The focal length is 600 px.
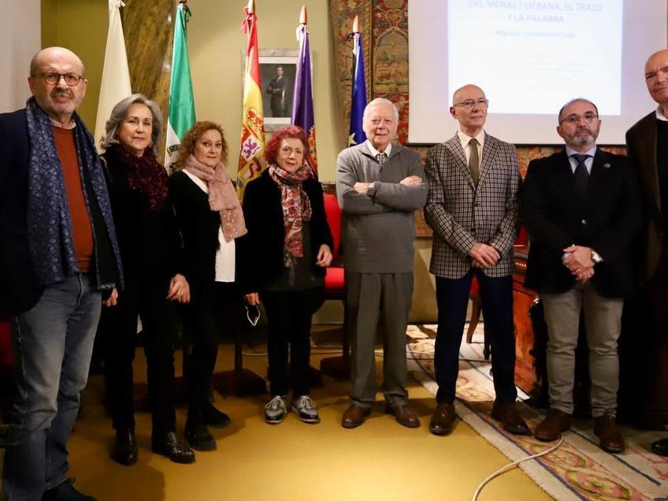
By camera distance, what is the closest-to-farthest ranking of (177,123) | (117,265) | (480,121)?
(117,265) → (480,121) → (177,123)

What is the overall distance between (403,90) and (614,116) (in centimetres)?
180

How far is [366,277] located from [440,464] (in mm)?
840

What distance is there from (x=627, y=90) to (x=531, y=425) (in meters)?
3.45

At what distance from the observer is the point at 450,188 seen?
105 inches

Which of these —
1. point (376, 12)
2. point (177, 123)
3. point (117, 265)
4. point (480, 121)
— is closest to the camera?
point (117, 265)

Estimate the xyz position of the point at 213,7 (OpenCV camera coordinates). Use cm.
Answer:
(-94, -190, 476)

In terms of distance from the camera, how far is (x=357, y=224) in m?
2.69

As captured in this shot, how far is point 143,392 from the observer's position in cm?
315

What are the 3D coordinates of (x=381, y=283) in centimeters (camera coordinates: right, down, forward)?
(21, 15, 270)

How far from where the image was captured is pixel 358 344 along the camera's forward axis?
2.73 meters

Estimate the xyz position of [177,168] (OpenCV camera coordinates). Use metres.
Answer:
(-0.66, -0.35, 2.57)

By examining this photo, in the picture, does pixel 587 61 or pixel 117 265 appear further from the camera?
pixel 587 61

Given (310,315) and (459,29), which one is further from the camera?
(459,29)

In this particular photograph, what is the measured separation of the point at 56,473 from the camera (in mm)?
1960

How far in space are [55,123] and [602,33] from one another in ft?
14.8

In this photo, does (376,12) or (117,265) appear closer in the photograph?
(117,265)

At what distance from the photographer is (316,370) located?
350 centimetres

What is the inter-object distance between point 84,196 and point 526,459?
6.09 ft

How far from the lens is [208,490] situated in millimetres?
2128

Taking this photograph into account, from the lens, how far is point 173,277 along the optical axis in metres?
2.31

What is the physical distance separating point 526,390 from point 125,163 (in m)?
2.23

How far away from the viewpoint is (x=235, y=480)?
7.26 feet
